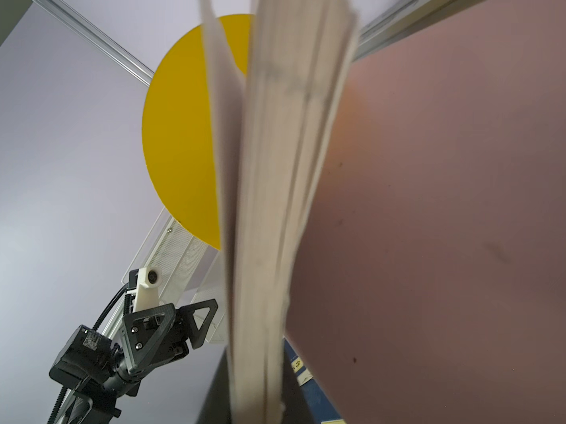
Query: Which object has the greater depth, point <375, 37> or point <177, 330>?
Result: point <177, 330>
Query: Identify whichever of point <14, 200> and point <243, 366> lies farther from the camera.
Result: point <14, 200>
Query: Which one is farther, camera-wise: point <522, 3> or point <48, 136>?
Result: point <48, 136>
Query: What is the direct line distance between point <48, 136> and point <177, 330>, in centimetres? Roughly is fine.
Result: 56
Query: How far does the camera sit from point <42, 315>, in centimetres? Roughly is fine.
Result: 62
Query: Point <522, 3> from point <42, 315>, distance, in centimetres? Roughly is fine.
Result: 93
